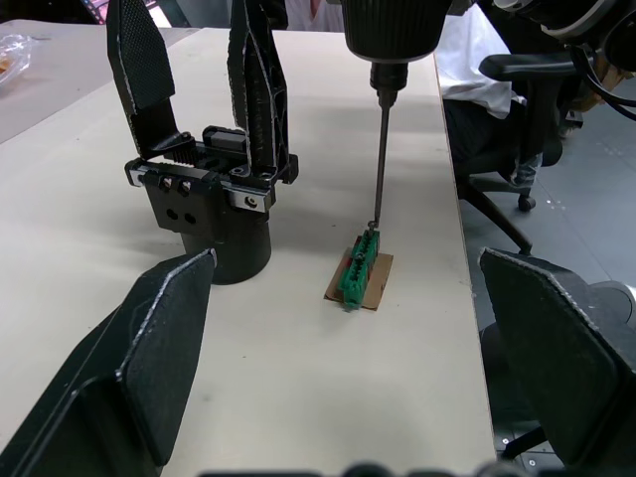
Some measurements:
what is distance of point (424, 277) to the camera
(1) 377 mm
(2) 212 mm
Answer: (2)
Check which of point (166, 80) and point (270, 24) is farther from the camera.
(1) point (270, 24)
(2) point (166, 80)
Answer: (2)
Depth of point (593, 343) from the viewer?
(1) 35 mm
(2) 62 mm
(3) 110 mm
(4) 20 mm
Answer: (2)
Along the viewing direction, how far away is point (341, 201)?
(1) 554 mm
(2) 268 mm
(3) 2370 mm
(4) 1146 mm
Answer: (2)
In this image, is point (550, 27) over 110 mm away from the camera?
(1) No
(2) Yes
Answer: (2)
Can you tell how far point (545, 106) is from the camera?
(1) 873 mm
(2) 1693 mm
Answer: (1)
